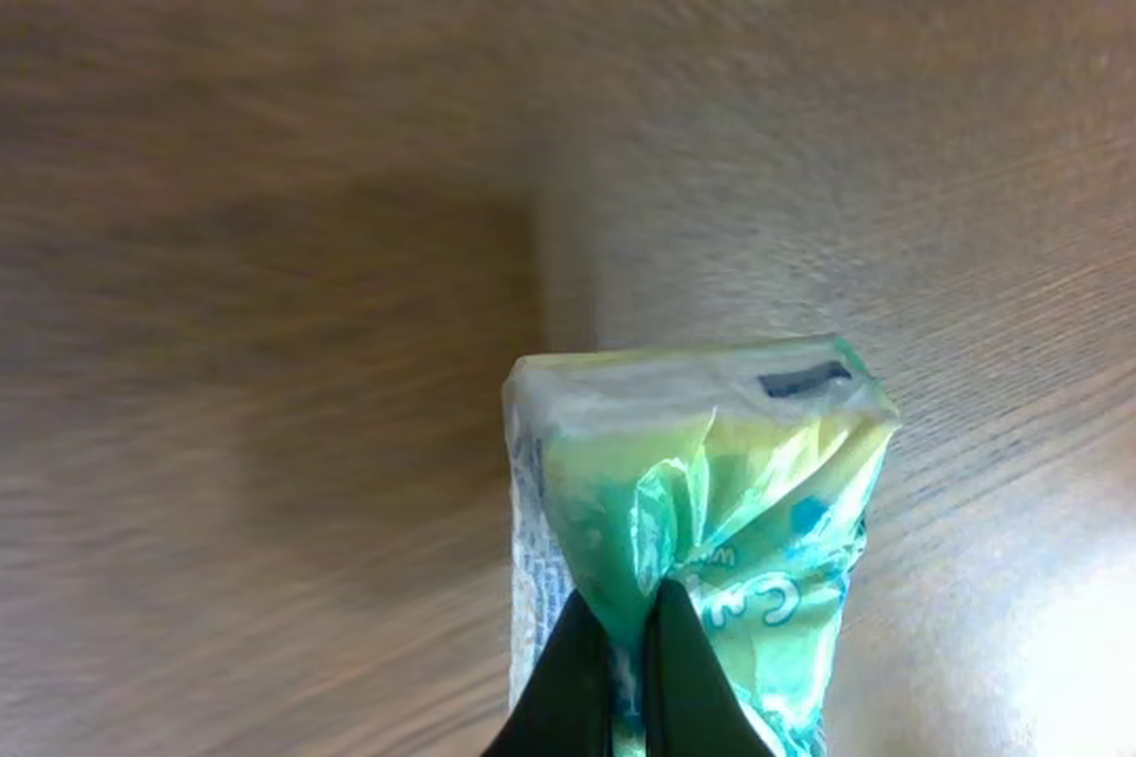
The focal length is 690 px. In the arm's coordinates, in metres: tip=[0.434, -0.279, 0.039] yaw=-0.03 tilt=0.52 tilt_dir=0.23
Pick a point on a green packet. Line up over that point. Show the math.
Green packet: at (697, 453)
Where the gripper would land: (519, 485)
Error right in the image ≈ 0.006 m
Error up in the image ≈ 0.027 m
Image right, in the arm's axes = (cos(yaw), sin(yaw)) = (cos(-0.03), sin(-0.03)) = (1.000, -0.030)
Image up, in the arm's axes = (-sin(yaw), cos(yaw)) = (0.030, 1.000)
Move = error right × image right + error up × image up = 0.006 × (1.000, -0.030) + 0.027 × (0.030, 1.000) = (0.007, 0.027) m
Goal = tip + move = (0.434, -0.279) + (0.007, 0.027) = (0.441, -0.252) m
Length of the move = √(0.007² + 0.027²) = 0.028 m
Already lined up (within 0.02 m)? 0.028 ≥ 0.02, so no
